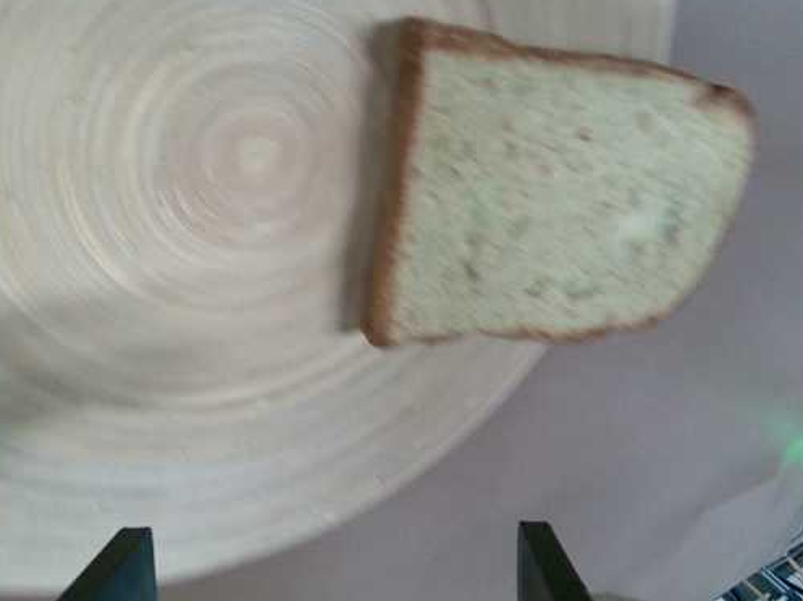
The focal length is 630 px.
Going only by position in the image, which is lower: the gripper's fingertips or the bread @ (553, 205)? the gripper's fingertips
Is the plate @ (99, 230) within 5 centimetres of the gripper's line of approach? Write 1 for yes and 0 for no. 0
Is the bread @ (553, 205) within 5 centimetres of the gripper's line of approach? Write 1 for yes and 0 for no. 0
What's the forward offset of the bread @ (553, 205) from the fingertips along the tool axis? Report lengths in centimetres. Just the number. 7.4
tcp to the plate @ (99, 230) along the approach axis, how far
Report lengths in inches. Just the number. 1.4
